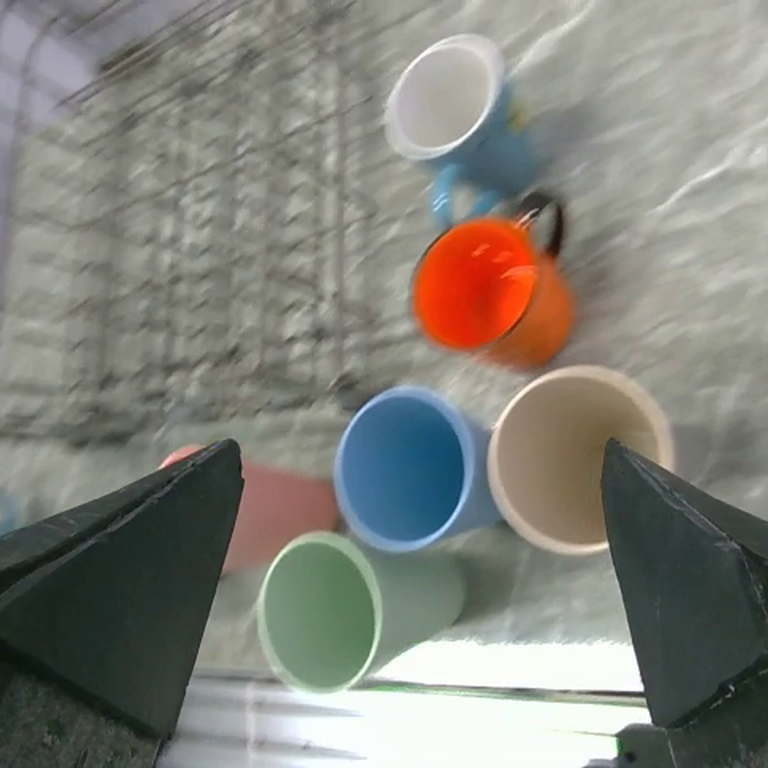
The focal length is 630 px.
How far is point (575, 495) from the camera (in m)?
0.373
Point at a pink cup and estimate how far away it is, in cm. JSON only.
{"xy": [284, 504], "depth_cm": 45.2}
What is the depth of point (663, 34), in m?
0.452
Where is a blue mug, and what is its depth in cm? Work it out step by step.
Pixel: (453, 119)
Endpoints: (397, 151), (517, 107)
Apparent size = √((517 − 397)² + (151 − 107)²) = 128 px
Actual size ≈ 8.5 cm
Distance = focal length × actual size ÷ apparent size = 630 × 8.5 ÷ 128 = 41.8 cm
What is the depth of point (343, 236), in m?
0.565
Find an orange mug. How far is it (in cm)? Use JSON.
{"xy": [493, 296], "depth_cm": 47.1}
